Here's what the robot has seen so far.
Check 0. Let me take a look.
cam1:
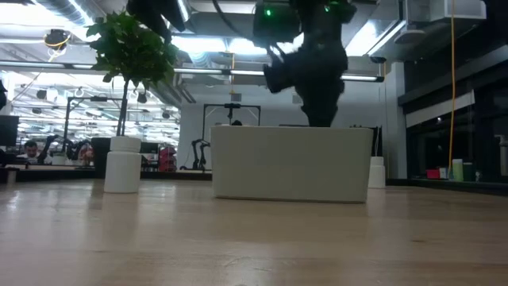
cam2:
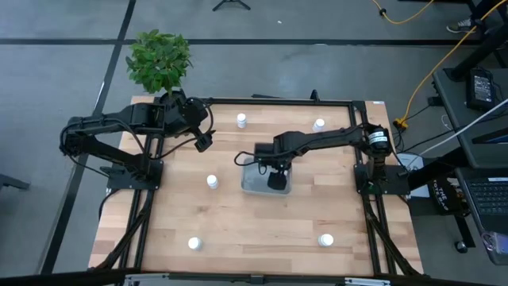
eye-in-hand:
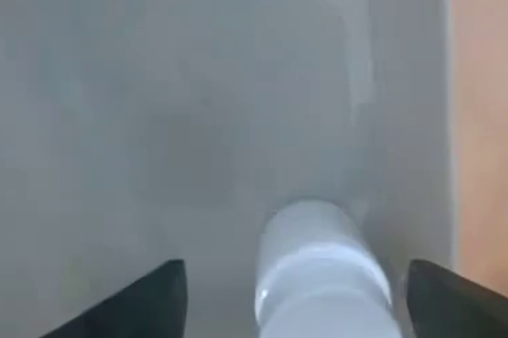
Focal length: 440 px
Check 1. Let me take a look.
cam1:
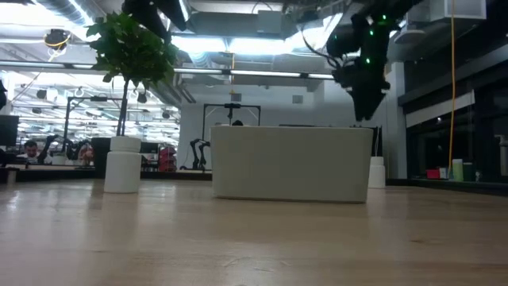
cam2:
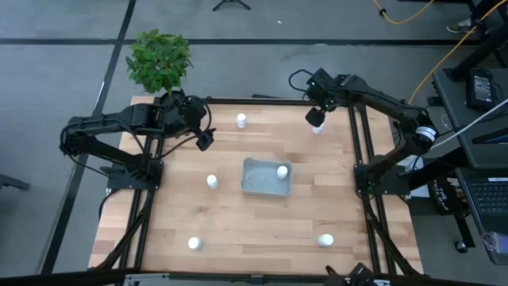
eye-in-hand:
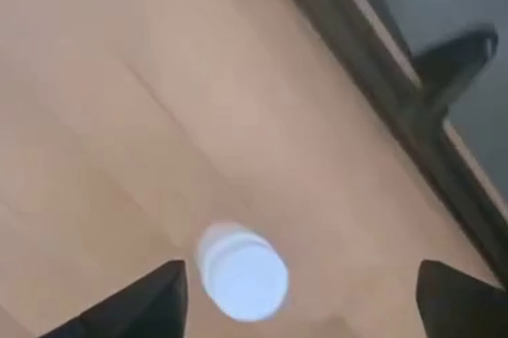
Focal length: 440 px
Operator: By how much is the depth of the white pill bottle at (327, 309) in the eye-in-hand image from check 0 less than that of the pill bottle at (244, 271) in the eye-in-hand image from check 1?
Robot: 102 millimetres
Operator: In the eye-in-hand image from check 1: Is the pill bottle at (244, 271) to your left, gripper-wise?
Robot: Yes
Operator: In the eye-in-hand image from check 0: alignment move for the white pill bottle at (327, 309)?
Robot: Right: 8 millimetres, then down: 7 millimetres
